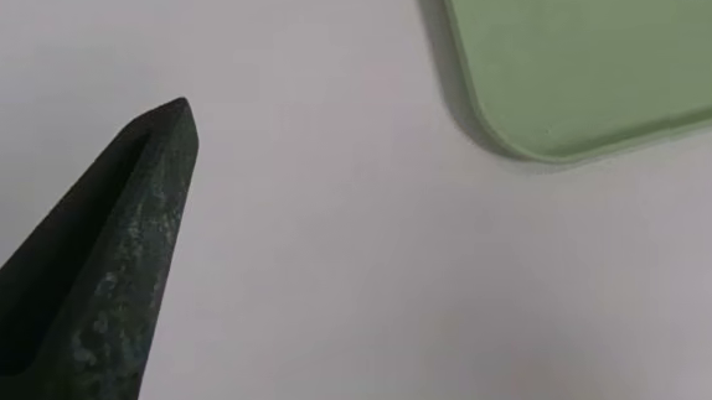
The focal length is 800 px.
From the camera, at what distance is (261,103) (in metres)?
0.293

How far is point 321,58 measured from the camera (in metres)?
0.299

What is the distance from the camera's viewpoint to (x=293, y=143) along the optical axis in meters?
0.295

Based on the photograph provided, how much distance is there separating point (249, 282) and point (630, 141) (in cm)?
15.6

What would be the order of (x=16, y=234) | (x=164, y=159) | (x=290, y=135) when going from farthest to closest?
(x=290, y=135) → (x=16, y=234) → (x=164, y=159)

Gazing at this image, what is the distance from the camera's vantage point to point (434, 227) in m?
0.303

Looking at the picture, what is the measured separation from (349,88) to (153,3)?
76 mm

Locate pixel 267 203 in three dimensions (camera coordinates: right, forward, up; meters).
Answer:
(-0.031, 0.291, -0.001)

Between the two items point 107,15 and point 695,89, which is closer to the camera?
point 107,15

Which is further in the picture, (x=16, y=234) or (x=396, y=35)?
(x=396, y=35)

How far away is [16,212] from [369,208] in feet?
0.389

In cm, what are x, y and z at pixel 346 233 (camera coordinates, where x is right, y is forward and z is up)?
(-0.3, 29.6, -1.2)

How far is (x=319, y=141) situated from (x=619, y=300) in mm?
136

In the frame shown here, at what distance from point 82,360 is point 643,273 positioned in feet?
0.912

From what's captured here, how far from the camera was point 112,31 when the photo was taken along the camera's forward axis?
0.933 feet

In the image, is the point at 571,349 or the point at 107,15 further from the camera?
the point at 571,349

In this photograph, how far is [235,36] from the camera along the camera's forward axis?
0.293 meters

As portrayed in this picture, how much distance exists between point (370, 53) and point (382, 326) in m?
0.102

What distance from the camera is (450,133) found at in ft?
1.009

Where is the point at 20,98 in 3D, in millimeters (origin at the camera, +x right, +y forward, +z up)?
(-111, 277, 34)

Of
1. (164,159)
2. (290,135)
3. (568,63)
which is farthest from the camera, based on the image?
(568,63)

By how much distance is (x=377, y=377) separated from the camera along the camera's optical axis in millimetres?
294

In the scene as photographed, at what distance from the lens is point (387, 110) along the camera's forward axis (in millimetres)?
303
